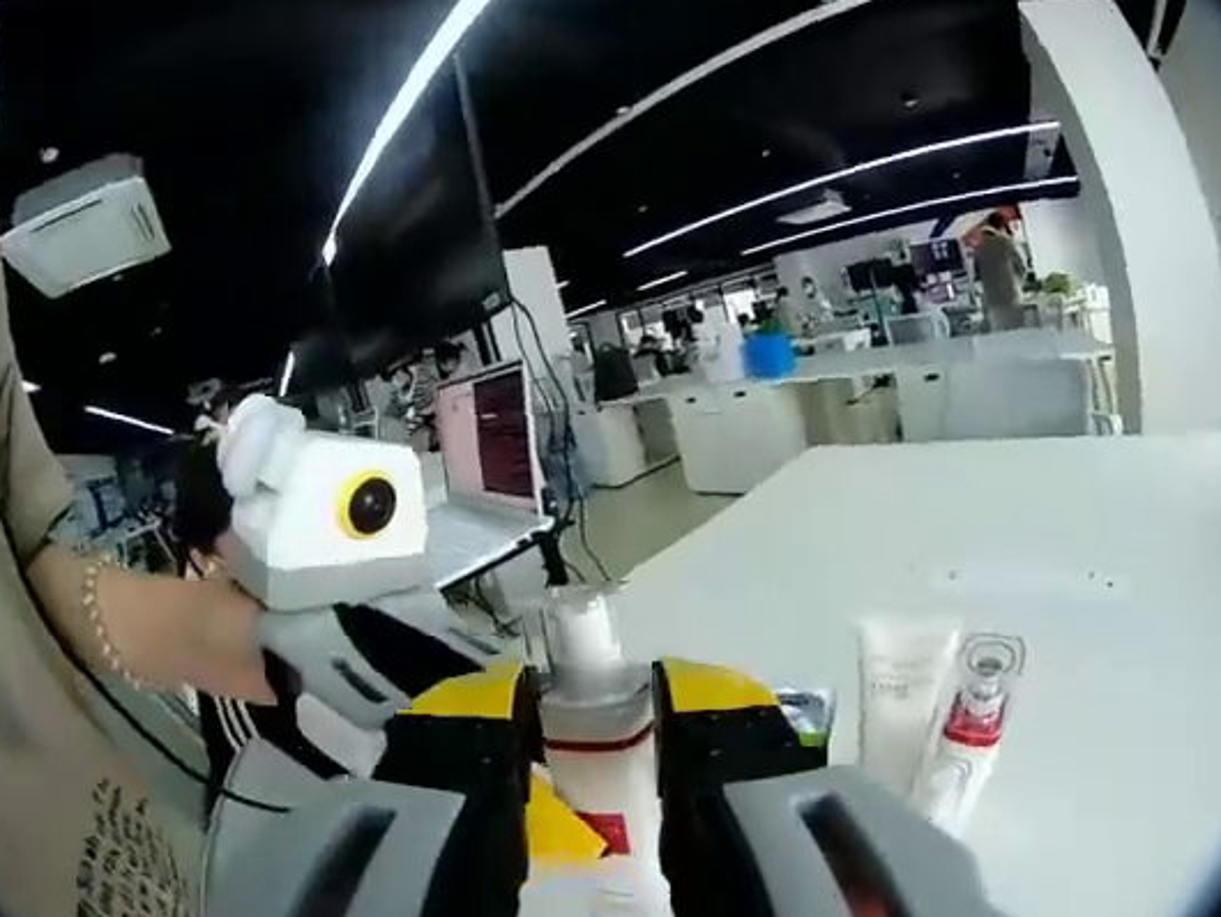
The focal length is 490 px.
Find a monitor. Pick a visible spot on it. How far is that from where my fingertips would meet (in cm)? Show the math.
Where the fingertips would meet: at (633, 647), depth ≈ 12.8 cm
Monitor: at (487, 427), depth ≈ 77.5 cm
Forward = object depth - fingertip depth = 77.5 - 12.8 = 64.7 cm
Right of the fingertips ≈ -18.4 cm
Down from the fingertips ≈ -9.1 cm
Straight-line distance = sqrt(forward^2 + right^2 + down^2) = sqrt(64.7^2 + (-18.4)^2 + (-9.1)^2) = 67.9 cm
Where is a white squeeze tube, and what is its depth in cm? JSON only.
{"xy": [906, 653], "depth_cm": 19.5}
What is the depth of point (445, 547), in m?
0.71
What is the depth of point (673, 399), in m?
3.19
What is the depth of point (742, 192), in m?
4.17
